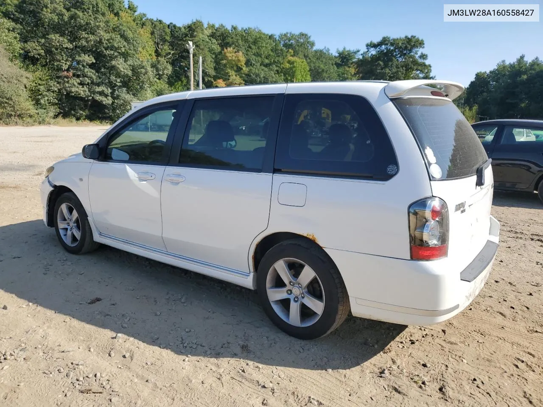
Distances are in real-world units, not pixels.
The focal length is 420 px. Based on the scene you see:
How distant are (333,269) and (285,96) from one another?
1.39 meters

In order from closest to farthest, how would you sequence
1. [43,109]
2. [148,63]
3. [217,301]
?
[217,301]
[43,109]
[148,63]

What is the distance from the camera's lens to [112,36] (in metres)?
46.8

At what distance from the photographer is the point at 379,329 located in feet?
11.2

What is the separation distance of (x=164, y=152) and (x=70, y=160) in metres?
1.59

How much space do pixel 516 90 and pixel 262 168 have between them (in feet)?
249

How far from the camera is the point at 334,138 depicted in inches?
117

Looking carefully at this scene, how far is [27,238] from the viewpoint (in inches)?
216

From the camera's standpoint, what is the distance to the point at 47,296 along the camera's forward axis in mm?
3891

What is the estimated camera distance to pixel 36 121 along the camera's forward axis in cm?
3934

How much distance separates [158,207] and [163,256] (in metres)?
0.48

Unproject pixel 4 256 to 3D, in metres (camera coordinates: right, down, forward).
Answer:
(-3.08, 0.62, 4.84)

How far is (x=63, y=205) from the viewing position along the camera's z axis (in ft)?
16.1

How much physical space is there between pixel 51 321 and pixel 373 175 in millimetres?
2826

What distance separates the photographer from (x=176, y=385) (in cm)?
270

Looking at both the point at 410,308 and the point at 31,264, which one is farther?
the point at 31,264

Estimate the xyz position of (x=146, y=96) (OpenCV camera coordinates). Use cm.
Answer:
(-1581, -1355, 5300)

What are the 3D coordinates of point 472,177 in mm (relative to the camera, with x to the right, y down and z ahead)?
(1447, -185, 3018)

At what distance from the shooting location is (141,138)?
4.21 meters

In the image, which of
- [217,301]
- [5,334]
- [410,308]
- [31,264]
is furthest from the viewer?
[31,264]

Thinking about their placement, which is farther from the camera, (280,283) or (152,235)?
(152,235)

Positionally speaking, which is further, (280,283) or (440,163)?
(280,283)

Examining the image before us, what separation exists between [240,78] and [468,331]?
80742mm
